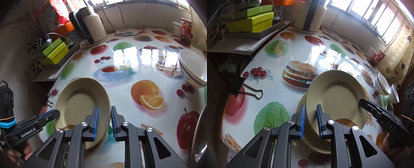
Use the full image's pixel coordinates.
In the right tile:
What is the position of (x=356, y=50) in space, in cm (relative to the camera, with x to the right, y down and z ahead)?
(33.5, -25.6, 45.2)

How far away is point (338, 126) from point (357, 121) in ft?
0.34

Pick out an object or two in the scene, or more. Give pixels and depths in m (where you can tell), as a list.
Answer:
- binder clip [238,87]
- plain cream plate [336,95]: 0.152 m
- matching plate [317,144]: 0.103 m

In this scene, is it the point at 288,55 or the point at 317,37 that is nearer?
the point at 288,55

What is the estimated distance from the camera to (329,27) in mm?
495

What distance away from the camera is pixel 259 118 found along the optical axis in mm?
123

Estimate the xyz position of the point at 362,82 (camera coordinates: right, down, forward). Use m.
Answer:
(0.211, -0.017, 0.269)

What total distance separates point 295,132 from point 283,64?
0.587ft

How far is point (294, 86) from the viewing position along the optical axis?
17.9 centimetres

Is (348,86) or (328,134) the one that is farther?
(348,86)

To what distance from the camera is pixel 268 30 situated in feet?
0.84

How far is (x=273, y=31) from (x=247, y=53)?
7.30 inches

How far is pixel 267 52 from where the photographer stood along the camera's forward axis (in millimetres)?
208

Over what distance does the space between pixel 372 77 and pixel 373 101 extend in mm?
162

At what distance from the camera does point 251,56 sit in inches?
8.71

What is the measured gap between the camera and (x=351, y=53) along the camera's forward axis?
0.38 meters

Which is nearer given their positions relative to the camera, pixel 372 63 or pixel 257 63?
pixel 257 63

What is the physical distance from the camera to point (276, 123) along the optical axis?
0.423ft
